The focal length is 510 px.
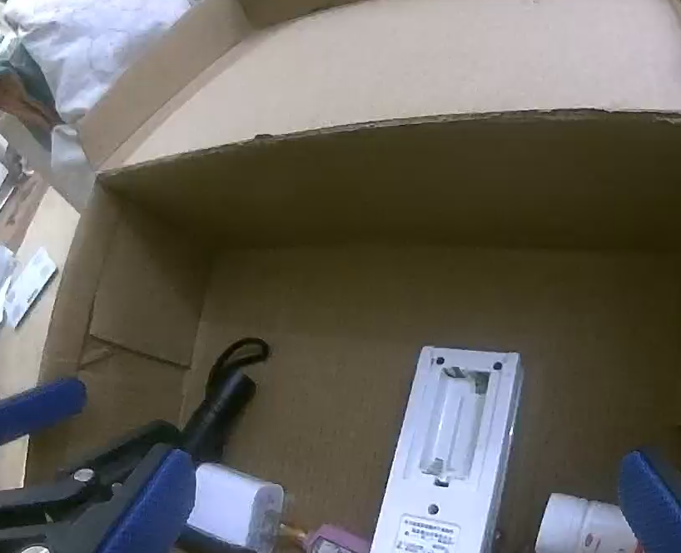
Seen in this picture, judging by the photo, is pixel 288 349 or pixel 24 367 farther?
pixel 24 367

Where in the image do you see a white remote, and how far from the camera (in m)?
(449, 477), 0.185 m

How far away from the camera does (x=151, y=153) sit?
22.8 cm

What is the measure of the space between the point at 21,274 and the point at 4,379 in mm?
450

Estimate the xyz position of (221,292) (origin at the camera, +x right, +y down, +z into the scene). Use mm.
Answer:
(-74, 9, 315)

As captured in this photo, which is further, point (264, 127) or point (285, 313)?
point (285, 313)

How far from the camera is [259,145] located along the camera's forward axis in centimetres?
18.7

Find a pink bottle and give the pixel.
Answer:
(336,552)

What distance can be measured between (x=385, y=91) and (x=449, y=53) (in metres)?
0.03

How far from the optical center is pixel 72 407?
0.21 metres

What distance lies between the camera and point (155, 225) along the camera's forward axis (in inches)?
11.23

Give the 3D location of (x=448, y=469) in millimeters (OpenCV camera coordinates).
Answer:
(41, 76, 187)

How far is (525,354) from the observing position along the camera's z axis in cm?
21.1

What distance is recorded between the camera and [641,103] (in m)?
0.12

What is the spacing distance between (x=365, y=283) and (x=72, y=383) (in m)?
0.16

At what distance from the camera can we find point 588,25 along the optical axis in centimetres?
16.7

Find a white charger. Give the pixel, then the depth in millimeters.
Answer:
[236, 506], 231 millimeters

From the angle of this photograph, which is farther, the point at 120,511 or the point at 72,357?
the point at 72,357

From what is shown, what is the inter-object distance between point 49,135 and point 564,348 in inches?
22.48

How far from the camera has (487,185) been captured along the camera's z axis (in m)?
0.18

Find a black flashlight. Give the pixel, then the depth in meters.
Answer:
(220, 407), 0.262 meters
